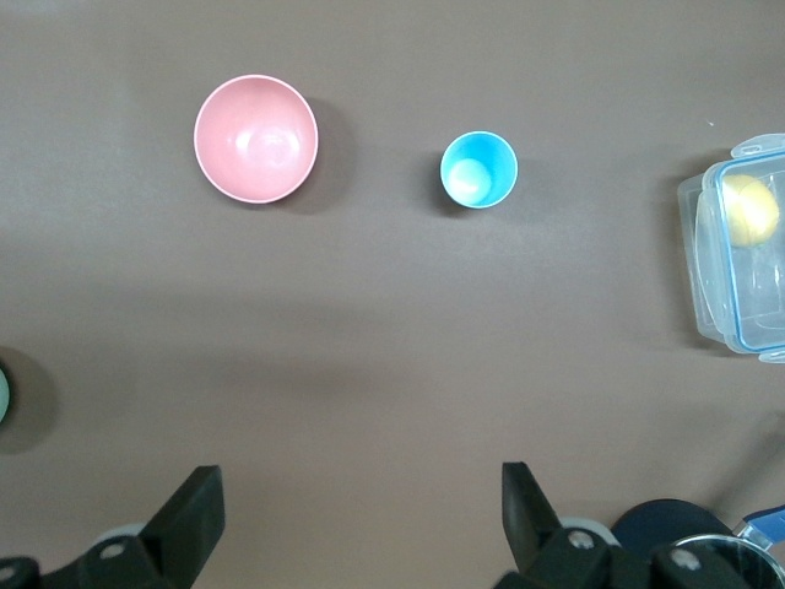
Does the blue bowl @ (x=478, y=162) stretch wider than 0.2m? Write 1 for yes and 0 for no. 0
